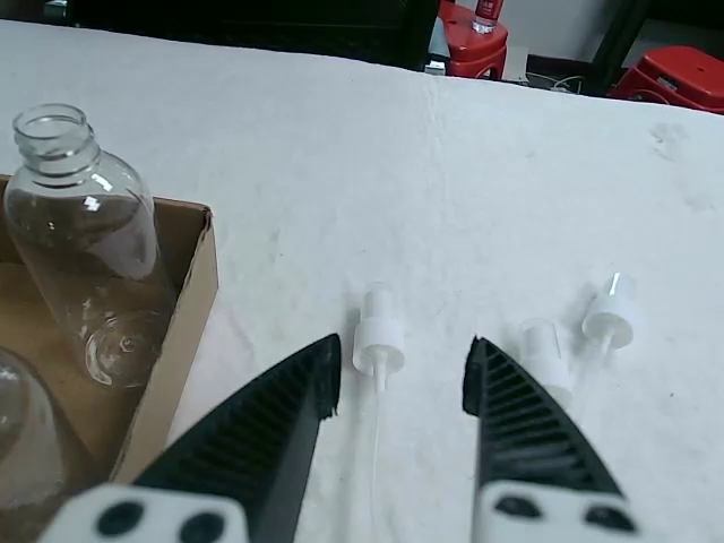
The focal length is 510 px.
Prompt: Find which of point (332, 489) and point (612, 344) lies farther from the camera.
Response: point (612, 344)

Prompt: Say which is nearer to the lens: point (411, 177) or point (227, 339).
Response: point (227, 339)

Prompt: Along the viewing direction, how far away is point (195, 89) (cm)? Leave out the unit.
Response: 39.2

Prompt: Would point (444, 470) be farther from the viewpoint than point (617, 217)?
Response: No

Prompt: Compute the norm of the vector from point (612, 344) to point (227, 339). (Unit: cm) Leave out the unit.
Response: 20.8

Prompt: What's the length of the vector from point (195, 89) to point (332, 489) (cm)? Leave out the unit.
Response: 31.4

